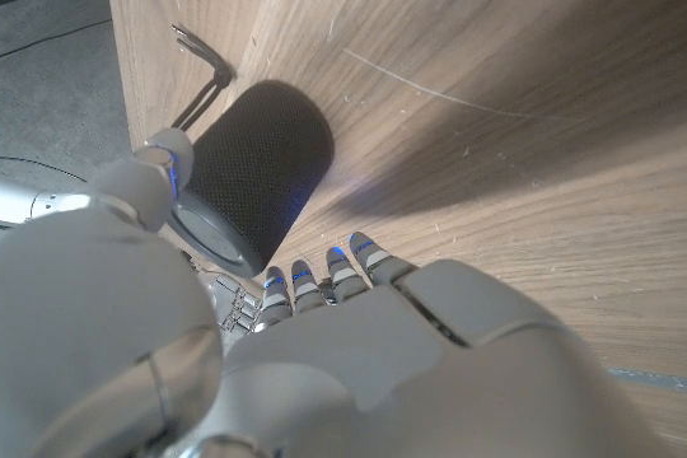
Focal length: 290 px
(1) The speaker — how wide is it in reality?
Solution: Around 3 in.
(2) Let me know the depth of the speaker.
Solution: Around 6 in.
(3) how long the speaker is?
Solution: Around 4 in.
